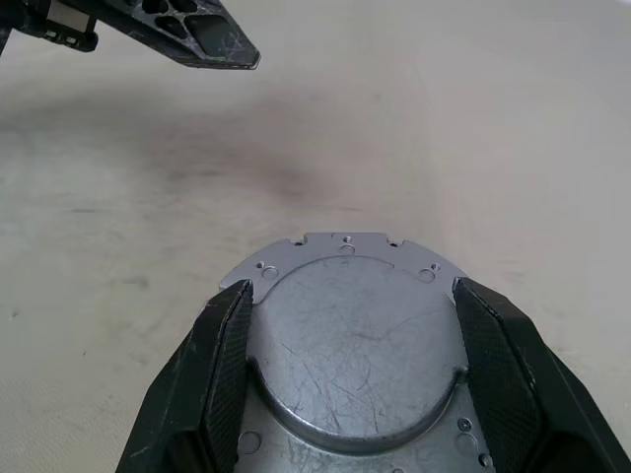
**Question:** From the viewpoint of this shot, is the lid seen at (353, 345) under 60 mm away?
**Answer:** no

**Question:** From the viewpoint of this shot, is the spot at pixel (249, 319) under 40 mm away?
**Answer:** no

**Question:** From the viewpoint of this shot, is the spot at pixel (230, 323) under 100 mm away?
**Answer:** yes

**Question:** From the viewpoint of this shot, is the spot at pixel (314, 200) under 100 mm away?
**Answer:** no

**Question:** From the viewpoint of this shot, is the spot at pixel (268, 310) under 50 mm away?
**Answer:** no

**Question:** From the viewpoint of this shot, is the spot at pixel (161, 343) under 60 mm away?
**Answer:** no

